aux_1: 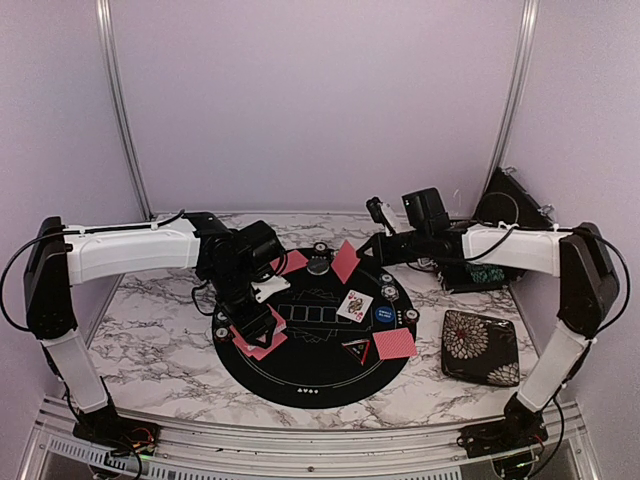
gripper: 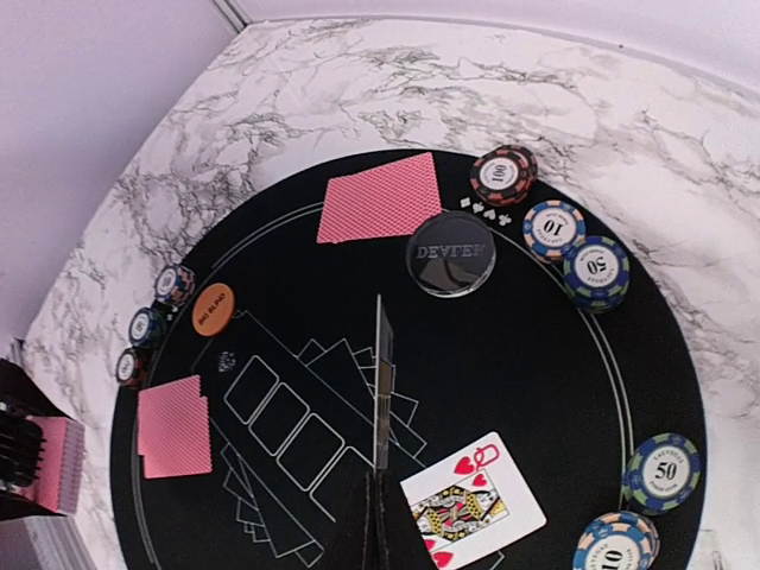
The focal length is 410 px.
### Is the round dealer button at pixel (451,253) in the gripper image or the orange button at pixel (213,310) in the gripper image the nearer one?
the round dealer button

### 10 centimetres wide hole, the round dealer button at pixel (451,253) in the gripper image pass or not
yes

